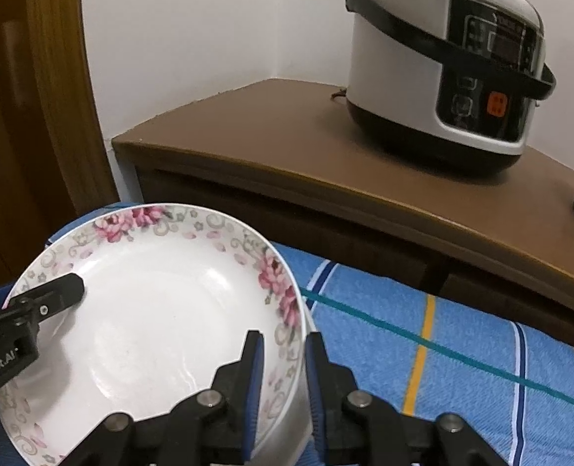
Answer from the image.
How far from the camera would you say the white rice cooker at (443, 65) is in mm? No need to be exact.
The white rice cooker at (443, 65) sits about 188 mm away.
